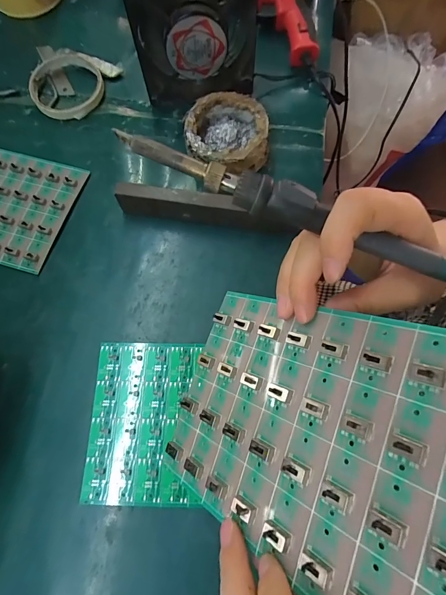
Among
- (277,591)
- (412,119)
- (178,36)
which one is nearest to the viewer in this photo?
(277,591)

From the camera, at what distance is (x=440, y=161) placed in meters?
0.82

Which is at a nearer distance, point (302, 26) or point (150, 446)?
point (150, 446)

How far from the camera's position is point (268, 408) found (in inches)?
7.24

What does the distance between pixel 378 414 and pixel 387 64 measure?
0.69m

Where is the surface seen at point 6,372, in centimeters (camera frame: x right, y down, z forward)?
(-18.8, 6.5, 29.2)

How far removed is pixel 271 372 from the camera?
0.19 meters

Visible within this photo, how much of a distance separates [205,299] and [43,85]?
332mm

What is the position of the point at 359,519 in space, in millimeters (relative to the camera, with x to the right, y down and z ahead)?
(56, 91, 138)

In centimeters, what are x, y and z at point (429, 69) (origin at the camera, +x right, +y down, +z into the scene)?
(39.7, -43.8, 64.7)

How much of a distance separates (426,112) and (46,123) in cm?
66.7

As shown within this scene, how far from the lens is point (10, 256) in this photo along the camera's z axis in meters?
0.33

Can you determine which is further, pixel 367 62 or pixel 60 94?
pixel 367 62

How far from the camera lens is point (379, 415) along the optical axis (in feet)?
0.48

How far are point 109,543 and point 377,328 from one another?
249 millimetres

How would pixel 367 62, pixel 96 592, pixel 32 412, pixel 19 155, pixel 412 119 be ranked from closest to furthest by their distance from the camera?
1. pixel 96 592
2. pixel 32 412
3. pixel 19 155
4. pixel 367 62
5. pixel 412 119

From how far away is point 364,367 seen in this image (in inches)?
6.19

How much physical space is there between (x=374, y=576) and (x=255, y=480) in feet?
0.21

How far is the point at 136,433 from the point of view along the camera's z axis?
0.28 meters

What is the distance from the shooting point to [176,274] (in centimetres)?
32.5

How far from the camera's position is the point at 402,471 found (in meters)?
0.13

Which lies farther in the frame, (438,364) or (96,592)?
(96,592)

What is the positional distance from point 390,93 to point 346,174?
158 mm
